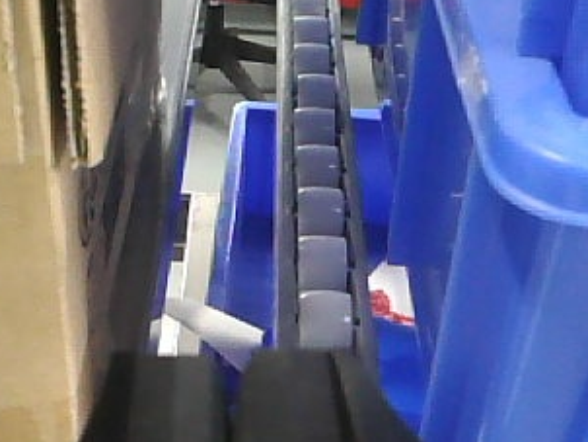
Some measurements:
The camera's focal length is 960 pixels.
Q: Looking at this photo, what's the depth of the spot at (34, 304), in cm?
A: 25.2 centimetres
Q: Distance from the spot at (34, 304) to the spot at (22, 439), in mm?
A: 54 millimetres
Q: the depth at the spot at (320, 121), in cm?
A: 53.2 centimetres
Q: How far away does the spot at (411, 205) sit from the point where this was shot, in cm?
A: 38.2 centimetres
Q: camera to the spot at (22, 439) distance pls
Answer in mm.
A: 284 millimetres
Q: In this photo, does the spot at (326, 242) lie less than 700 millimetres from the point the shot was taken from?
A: yep
